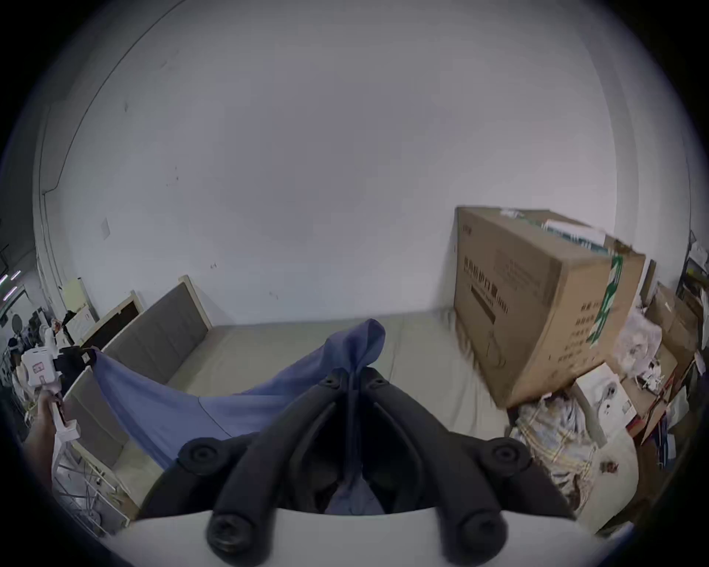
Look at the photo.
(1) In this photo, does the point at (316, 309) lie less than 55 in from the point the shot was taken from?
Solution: Yes
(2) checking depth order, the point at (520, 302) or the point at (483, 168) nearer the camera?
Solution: The point at (520, 302)
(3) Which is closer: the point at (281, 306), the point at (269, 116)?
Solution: The point at (269, 116)
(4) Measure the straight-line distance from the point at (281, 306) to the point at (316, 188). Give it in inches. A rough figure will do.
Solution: Roughly 25 in
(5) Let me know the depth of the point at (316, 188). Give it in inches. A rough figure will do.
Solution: Roughly 32 in
